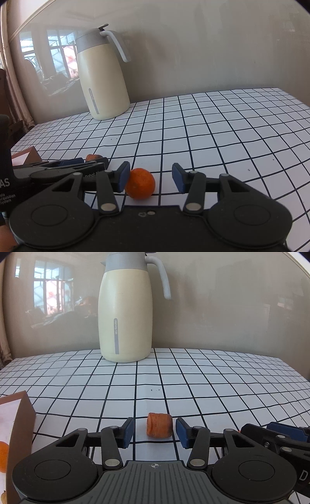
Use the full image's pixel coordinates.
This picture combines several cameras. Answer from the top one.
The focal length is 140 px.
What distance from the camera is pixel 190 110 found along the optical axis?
0.355m

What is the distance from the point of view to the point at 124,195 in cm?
18.0

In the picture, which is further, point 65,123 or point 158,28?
point 65,123

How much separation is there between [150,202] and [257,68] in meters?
0.557

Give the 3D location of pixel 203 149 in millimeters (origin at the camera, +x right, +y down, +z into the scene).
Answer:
(86, 28, 227)

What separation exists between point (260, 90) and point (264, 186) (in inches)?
15.91

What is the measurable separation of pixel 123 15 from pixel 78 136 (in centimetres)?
41.1

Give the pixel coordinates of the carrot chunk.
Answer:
(92, 157)

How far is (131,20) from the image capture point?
1.206ft

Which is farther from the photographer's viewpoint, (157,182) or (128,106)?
(128,106)

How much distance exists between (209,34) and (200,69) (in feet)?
0.424

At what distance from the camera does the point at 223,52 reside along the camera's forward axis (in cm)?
39.1

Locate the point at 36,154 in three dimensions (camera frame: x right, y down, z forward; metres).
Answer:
(-0.279, 0.056, 0.266)

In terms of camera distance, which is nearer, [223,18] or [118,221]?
[118,221]

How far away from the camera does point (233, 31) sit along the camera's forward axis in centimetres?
34.4

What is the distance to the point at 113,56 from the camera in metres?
0.359

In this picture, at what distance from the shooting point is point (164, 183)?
186 millimetres

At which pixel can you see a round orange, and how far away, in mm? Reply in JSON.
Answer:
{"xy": [140, 184], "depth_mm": 135}

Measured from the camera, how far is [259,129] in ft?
0.750
